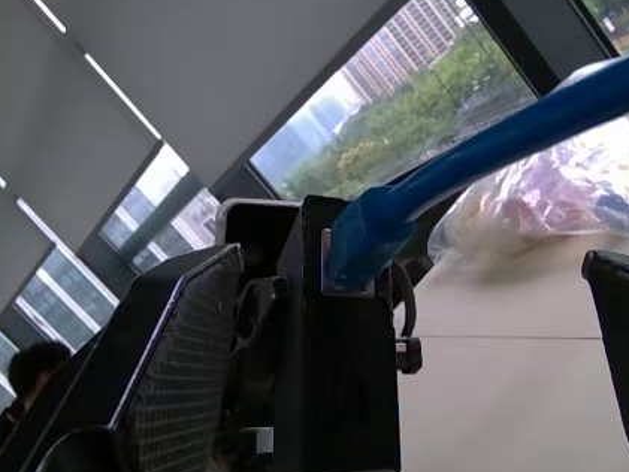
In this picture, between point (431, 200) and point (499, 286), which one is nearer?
point (431, 200)

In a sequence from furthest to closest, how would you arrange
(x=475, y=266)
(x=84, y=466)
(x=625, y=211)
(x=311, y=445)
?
(x=475, y=266) > (x=625, y=211) > (x=311, y=445) > (x=84, y=466)

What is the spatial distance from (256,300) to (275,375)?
0.020 meters

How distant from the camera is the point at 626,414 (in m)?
0.086

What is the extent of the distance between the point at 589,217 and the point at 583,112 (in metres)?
0.445

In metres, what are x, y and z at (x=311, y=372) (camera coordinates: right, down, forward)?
(0.000, 0.030, 0.129)

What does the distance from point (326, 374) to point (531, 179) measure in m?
0.466

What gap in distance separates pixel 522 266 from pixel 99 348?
1.775ft

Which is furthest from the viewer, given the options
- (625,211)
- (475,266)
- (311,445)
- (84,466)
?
(475,266)

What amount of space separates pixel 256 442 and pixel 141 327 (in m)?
0.101

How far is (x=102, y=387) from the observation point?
64mm

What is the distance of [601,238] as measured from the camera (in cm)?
48.4

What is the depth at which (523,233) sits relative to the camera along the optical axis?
535 millimetres

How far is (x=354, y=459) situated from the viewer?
0.128 m

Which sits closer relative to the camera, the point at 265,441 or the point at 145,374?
the point at 145,374

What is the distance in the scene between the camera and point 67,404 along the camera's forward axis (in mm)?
63

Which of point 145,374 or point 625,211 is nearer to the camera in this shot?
point 145,374

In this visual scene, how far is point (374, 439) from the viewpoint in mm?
129

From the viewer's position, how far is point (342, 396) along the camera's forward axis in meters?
0.129

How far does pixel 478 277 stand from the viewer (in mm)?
620

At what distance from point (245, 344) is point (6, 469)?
0.317ft

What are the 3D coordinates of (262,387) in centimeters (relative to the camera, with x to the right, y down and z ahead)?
(-1.3, 3.9, 15.5)

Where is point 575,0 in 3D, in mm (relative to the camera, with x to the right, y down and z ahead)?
(513, -463, 1117)
